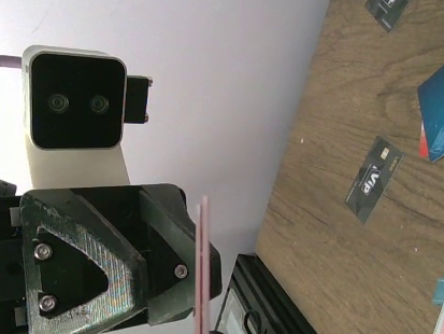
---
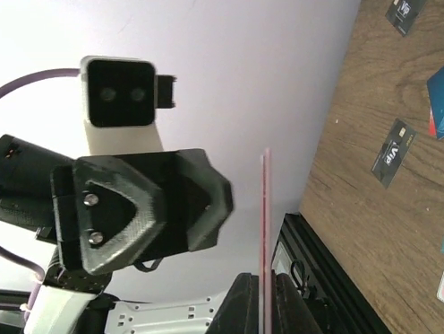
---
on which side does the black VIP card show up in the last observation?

Right

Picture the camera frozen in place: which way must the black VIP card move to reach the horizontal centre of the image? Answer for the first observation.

Left

